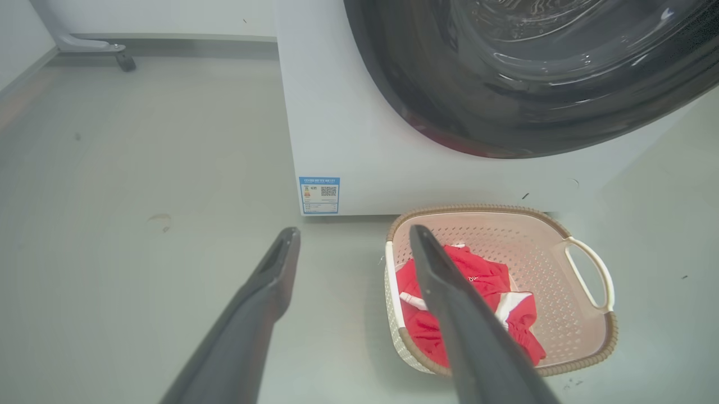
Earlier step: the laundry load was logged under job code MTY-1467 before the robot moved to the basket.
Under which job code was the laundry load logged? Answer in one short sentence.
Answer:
The laundry load was logged under job code MTY-1467.
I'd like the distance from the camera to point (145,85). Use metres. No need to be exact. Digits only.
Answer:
0.81
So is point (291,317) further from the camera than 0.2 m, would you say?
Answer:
Yes.
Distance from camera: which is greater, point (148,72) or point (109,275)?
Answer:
point (148,72)
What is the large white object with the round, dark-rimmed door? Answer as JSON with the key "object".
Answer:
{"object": "washing machine"}
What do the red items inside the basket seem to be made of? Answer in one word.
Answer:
Fabric
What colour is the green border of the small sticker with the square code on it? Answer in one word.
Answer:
Blue
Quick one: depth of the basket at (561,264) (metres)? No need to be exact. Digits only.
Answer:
0.43
